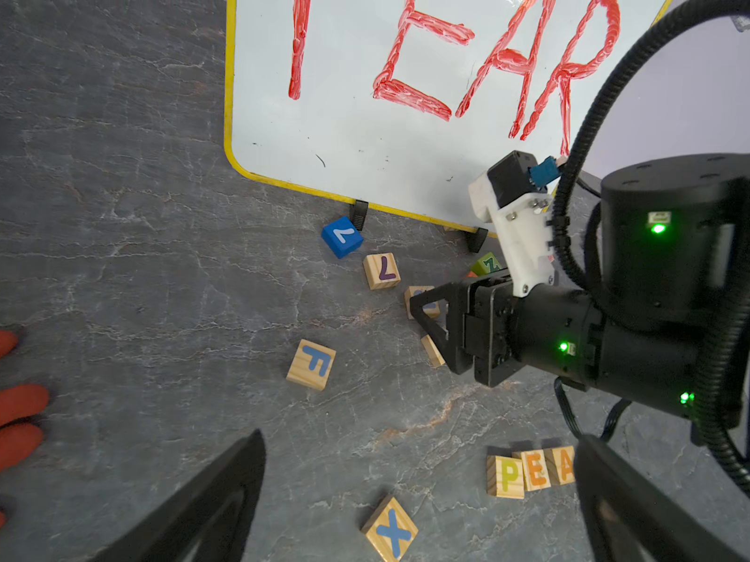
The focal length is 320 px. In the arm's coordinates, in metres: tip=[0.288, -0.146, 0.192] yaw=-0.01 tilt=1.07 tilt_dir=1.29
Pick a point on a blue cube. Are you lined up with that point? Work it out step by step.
Blue cube: pixel (341, 237)
Going straight down, the gripper lands at: (302, 469)
Offset right in the picture ≈ 0.003 m
Offset up in the picture ≈ 0.188 m
Picture right, in the arm's axes = (cos(yaw), sin(yaw)) = (cos(-0.01), sin(-0.01)) = (1.000, -0.010)
Picture up, in the arm's axes = (-sin(yaw), cos(yaw)) = (0.010, 1.000)
Move = offset right × picture right + offset up × picture up = 0.003 × (1.000, -0.010) + 0.188 × (0.010, 1.000) = (0.005, 0.188) m
Goal = tip + move = (0.288, -0.146) + (0.005, 0.188) = (0.293, 0.042) m
Length of the move = √(0.005² + 0.188²) = 0.188 m
Lined up (within 0.02 m)? 0.188 ≥ 0.02, so no
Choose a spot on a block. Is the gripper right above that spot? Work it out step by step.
Block: pixel (313, 359)
Going straight down, the gripper lands at: (302, 469)
Offset right in the picture ≈ -0.006 m, ignoring height (the point only appears right of the landing spot because of the viewpoint)
Offset up in the picture ≈ 0.072 m
Picture right, in the arm's axes = (cos(yaw), sin(yaw)) = (cos(-0.01), sin(-0.01)) = (1.000, -0.010)
Picture up, in the arm's axes = (-sin(yaw), cos(yaw)) = (0.010, 1.000)
Move = offset right × picture right + offset up × picture up = -0.006 × (1.000, -0.010) + 0.072 × (0.010, 1.000) = (-0.005, 0.072) m
Goal = tip + move = (0.288, -0.146) + (-0.005, 0.072) = (0.283, -0.074) m
Length of the move = √((-0.005)² + 0.072²) = 0.072 m
Lined up (within 0.02 m)? 0.072 ≥ 0.02, so no
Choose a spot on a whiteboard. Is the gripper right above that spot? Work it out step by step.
Whiteboard: pixel (345, 86)
Going straight down, the gripper lands at: (302, 469)
Offset right in the picture ≈ -0.028 m, ignoring height (the point only appears right of the landing spot because of the viewpoint)
Offset up in the picture ≈ 0.267 m
Picture right, in the arm's axes = (cos(yaw), sin(yaw)) = (cos(-0.01), sin(-0.01)) = (1.000, -0.010)
Picture up, in the arm's axes = (-sin(yaw), cos(yaw)) = (0.010, 1.000)
Move = offset right × picture right + offset up × picture up = -0.028 × (1.000, -0.010) + 0.267 × (0.010, 1.000) = (-0.025, 0.267) m
Goal = tip + move = (0.288, -0.146) + (-0.025, 0.267) = (0.263, 0.121) m
Length of the move = √((-0.025)² + 0.267²) = 0.268 m
Lined up (within 0.02 m)? 0.268 ≥ 0.02, so no
